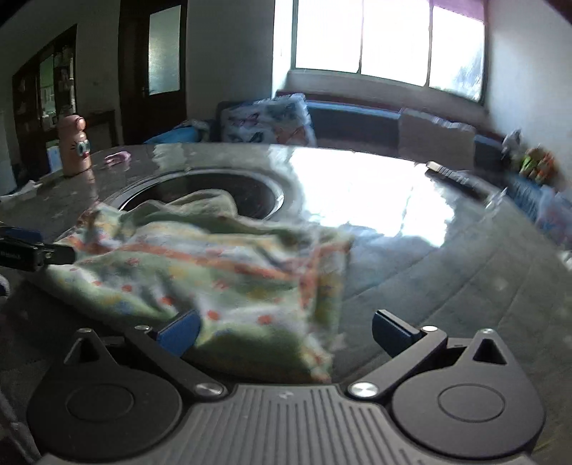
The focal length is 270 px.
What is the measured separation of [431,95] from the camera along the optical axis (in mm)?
2004

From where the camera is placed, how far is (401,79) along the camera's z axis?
2.103 metres

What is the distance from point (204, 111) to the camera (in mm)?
1998

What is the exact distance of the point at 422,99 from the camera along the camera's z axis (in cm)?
204.9

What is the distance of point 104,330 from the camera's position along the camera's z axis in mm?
149

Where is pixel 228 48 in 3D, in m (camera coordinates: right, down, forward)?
(-0.472, -1.619, 1.665)

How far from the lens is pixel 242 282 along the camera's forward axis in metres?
0.187

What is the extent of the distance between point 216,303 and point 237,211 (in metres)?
0.186

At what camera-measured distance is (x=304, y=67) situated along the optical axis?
7.468ft

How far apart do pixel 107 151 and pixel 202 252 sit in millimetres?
748

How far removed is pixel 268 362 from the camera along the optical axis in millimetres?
138

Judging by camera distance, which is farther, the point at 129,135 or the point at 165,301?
the point at 129,135

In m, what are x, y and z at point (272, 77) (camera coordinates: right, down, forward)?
(-0.112, -1.335, 1.771)

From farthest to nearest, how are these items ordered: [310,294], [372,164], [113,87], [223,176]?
[113,87] → [372,164] → [223,176] → [310,294]

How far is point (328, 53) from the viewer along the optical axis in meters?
2.141

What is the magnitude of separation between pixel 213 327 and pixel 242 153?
487 millimetres

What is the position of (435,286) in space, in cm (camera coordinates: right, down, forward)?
(13.5, 3.5, 21.3)

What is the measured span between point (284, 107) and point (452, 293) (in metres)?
1.737

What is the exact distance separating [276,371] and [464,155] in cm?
196.4

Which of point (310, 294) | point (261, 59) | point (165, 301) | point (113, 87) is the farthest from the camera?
point (113, 87)

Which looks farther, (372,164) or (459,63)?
(459,63)

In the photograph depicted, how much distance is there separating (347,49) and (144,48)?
2138 mm

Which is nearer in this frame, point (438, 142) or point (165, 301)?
point (165, 301)
